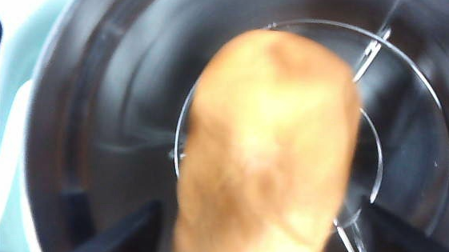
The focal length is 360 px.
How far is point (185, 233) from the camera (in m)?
0.107
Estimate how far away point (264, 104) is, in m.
0.095
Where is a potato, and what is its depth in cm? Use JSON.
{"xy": [265, 170], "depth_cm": 9.6}
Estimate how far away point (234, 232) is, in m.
0.099
